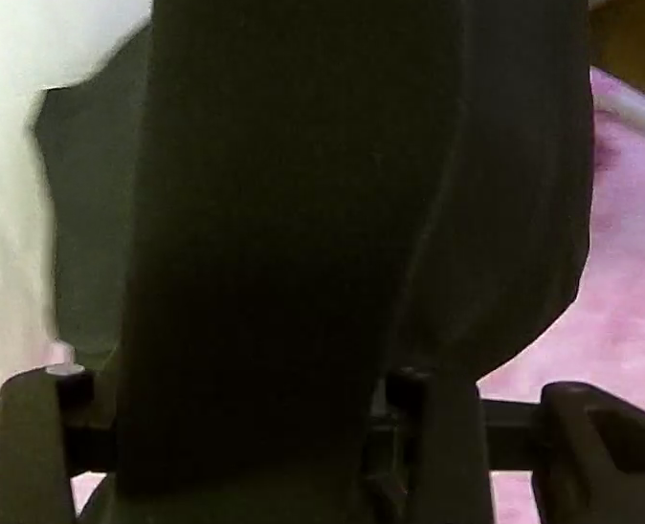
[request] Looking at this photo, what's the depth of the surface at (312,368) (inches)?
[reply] Around 3.7 inches.
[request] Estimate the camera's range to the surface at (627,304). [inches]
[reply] Around 16.9 inches.
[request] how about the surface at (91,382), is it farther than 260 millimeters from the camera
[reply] Nope.
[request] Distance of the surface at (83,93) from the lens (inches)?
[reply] Around 25.0 inches.
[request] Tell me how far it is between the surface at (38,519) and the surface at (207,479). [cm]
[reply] Around 3.1 centimeters.
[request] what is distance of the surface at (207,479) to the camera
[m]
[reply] Around 0.096 meters.
